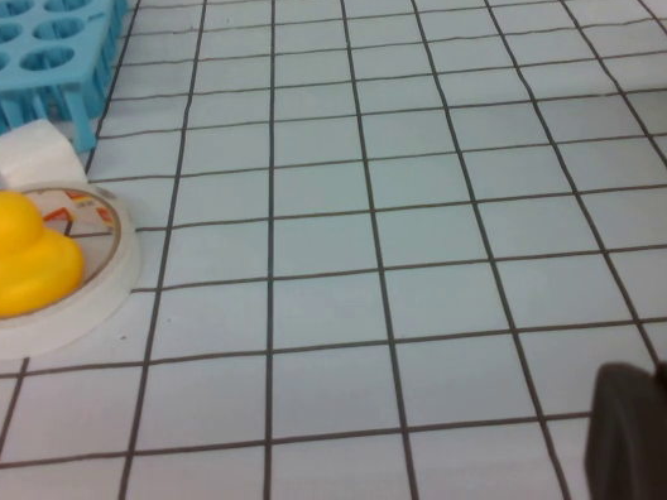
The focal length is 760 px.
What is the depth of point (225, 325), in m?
0.304
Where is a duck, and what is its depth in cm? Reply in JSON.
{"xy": [25, 267], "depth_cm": 29.9}
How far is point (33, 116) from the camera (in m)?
0.385
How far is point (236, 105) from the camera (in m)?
0.419
